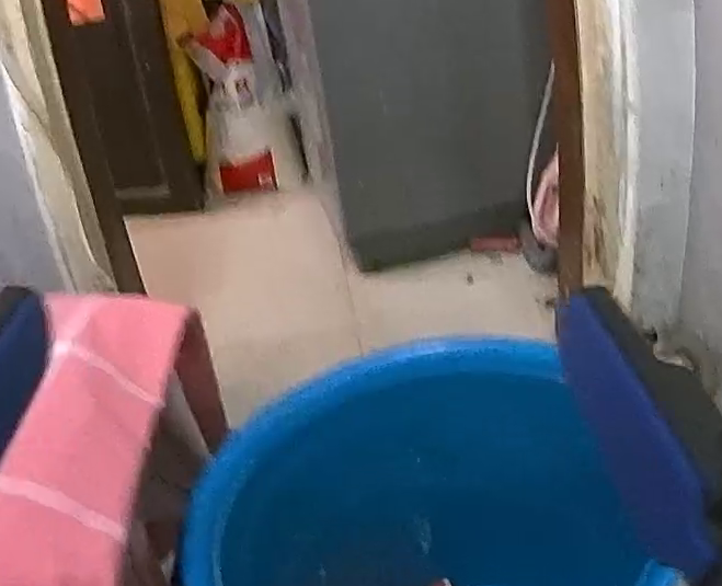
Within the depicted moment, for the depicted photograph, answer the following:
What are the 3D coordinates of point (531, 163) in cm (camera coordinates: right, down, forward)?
(30.4, -21.8, 115.0)

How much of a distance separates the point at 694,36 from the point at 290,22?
85.2 centimetres

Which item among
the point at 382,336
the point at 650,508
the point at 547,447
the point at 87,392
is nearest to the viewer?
the point at 650,508

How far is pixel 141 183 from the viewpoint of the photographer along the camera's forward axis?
1.620 meters

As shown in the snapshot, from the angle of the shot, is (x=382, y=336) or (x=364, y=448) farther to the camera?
(x=382, y=336)

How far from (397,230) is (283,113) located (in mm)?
581

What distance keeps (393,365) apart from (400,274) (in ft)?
2.858

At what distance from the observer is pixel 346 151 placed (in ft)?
3.801

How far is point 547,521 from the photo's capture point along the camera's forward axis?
1.570 ft

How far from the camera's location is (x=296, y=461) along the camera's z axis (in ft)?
1.428

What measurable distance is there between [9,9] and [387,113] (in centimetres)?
66.9

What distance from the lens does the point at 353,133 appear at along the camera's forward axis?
3.748ft

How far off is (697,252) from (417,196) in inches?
21.18

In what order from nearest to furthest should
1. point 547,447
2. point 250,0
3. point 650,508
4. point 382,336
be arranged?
point 650,508 < point 547,447 < point 382,336 < point 250,0

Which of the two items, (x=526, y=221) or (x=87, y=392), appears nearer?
(x=87, y=392)

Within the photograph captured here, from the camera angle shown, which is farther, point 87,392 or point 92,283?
point 92,283

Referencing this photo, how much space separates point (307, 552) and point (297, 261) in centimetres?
99.1

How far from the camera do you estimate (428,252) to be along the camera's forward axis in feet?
4.288

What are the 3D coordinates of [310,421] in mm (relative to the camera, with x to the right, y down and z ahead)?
(-31, 85, 436)

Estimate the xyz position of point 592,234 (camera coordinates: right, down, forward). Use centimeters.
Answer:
(32.9, -7.0, 92.0)

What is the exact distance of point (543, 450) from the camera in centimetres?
44.3

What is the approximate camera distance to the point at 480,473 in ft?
1.592

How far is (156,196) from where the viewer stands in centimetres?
164.0
